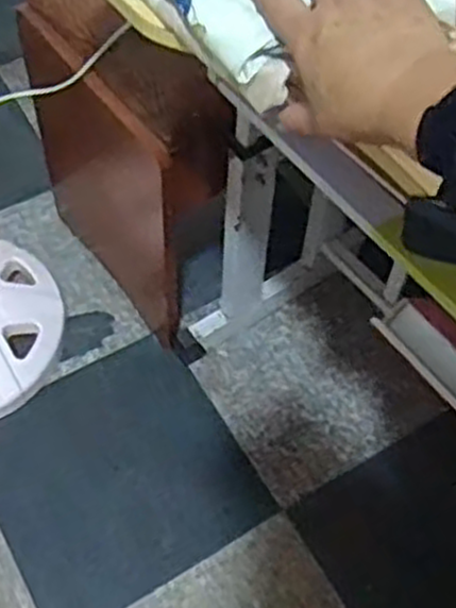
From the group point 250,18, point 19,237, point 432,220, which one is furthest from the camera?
point 19,237

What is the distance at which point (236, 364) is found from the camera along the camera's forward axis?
44.85 inches

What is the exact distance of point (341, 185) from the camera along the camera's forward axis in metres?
0.61

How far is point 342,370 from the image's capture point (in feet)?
3.76

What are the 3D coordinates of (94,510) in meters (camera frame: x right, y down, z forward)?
(-0.166, 0.256, 1.035)

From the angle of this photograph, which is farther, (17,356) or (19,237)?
(19,237)

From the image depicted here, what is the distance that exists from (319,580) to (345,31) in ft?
2.38

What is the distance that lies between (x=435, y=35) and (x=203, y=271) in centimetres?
81.6

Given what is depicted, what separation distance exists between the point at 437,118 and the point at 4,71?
3.995 feet

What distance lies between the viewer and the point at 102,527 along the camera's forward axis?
40.32 inches

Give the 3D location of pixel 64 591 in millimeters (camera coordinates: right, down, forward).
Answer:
(-190, 332, 974)

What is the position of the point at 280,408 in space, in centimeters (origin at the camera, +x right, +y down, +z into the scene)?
(7.0, 13.9, 110.3)

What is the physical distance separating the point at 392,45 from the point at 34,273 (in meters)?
0.85

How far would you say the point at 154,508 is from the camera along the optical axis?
1043mm

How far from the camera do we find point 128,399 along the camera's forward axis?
1.11m

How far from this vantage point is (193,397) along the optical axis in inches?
43.76

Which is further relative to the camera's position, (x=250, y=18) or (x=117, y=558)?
(x=117, y=558)

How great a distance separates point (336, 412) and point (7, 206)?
0.62 metres

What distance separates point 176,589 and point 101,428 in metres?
0.23

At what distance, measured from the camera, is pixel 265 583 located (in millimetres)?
977

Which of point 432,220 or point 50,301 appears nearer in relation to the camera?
point 432,220

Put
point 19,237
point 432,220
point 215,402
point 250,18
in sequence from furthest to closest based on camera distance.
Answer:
point 19,237 → point 215,402 → point 250,18 → point 432,220

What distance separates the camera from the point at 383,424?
1.10 meters
